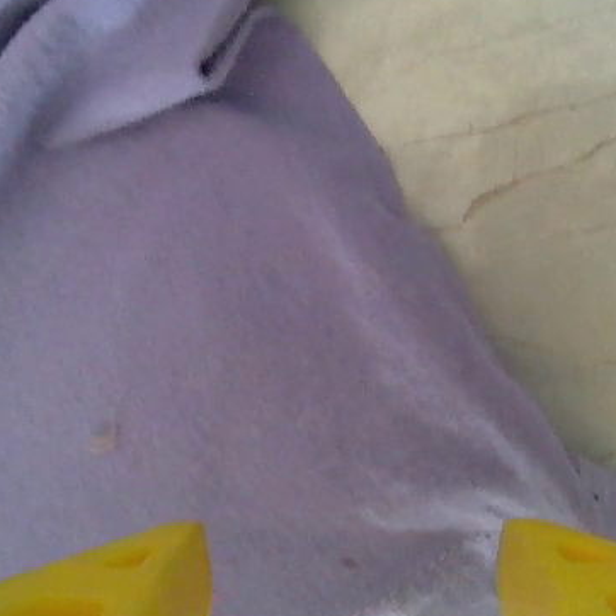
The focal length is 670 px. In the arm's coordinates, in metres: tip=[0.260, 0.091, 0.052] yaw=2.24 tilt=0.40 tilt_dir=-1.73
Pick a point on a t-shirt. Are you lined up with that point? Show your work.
T-shirt: at (145, 336)
Spot straight below the gripper: (399, 463)
Gap right in the image ≈ -0.055 m
Gap up in the image ≈ 0.021 m
Image right, in the arm's axes = (cos(yaw), sin(yaw)) = (cos(2.24), sin(2.24)) = (-0.620, 0.784)
Image up, in the arm's axes = (-sin(yaw), cos(yaw)) = (-0.784, -0.620)
Move = gap right · image right + gap up · image up = -0.055 · (-0.620, 0.784) + 0.021 · (-0.784, -0.620) = (0.018, -0.056) m
Target = tip + move = (0.260, 0.091) + (0.018, -0.056) = (0.278, 0.035) m
Distance to move = √(0.018² + (-0.056)²) = 0.059 m
Lined up (within 0.02 m)? 0.059 ≥ 0.02, so no
